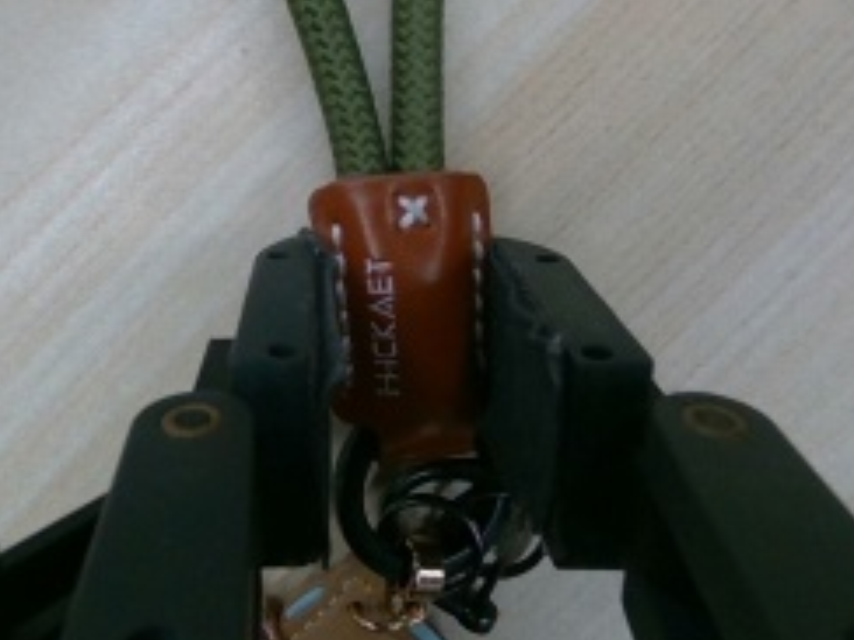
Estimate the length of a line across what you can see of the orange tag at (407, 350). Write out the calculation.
Actual size ~ 3.4 cm
Endpoints: (397, 178), (414, 461)
Size in pixels = sqrt((414 - 397)**2 + (461 - 178)**2) = 284 px
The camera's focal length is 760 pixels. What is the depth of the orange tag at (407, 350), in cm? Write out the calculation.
Distance from the camera = focal length * actual size / size in pixels = 760 * 3.4 / 284 = 9.1 cm
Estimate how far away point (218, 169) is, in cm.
11.1
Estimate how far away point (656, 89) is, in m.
0.110
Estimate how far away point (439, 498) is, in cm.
8.9
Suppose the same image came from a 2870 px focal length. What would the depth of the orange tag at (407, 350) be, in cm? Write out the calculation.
Distance from the camera = focal length * actual size / size in pixels = 2870 * 3.4 / 284 = 34.4 cm
